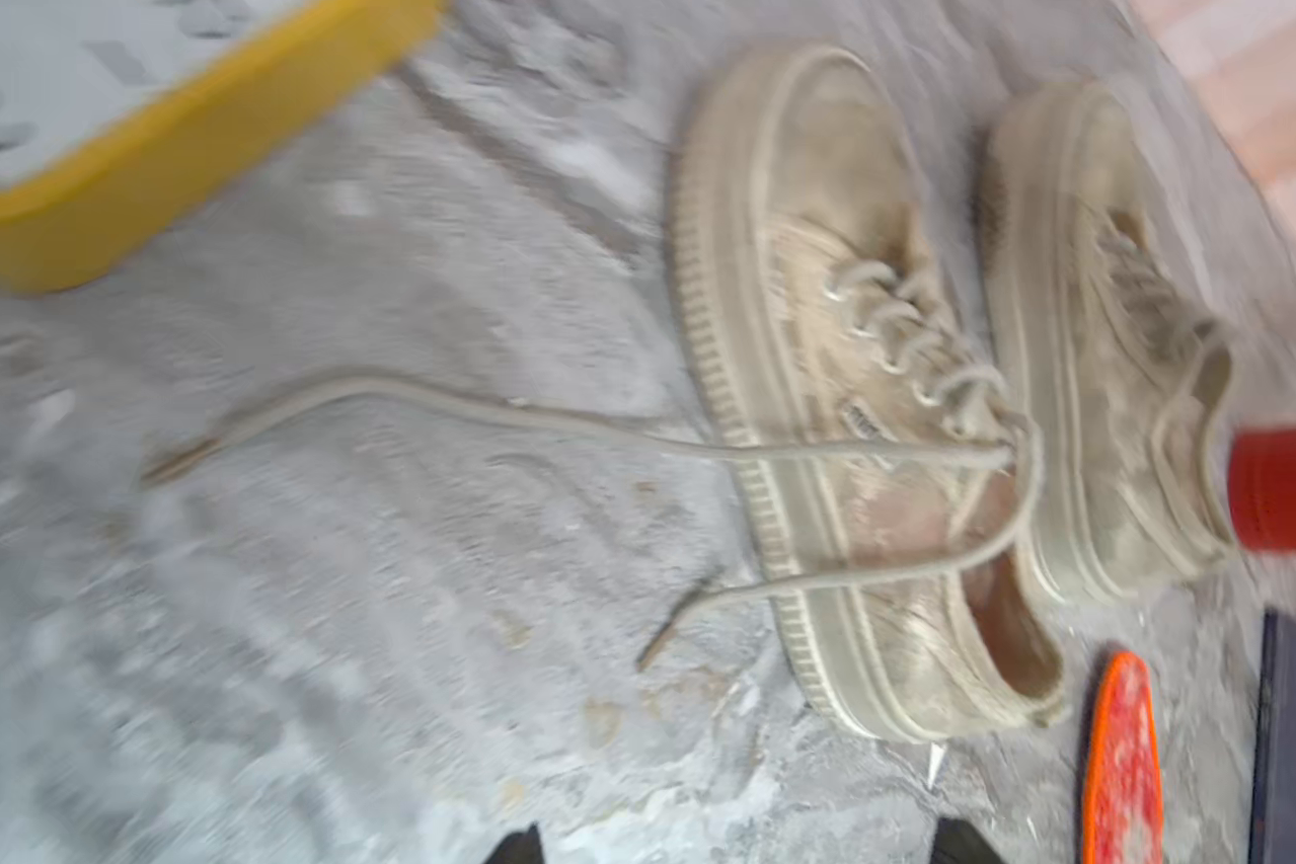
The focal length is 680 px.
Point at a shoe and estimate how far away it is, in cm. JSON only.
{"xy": [1112, 354], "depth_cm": 30.8}
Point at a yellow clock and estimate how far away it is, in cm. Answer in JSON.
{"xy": [71, 24], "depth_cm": 14.1}
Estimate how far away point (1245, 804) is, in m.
0.473
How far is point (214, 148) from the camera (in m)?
0.164
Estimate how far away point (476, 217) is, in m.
0.212
